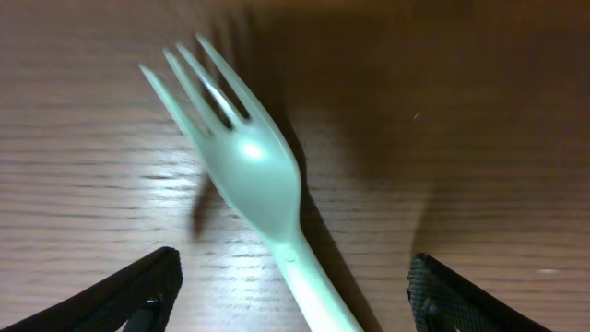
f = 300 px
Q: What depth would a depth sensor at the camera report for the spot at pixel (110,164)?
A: 95mm
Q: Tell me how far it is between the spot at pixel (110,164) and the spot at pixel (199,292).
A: 57mm
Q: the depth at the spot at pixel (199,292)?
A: 113mm
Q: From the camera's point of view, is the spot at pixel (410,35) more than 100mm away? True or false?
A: false
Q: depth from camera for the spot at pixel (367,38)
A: 76mm
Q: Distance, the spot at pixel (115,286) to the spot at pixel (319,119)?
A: 67mm
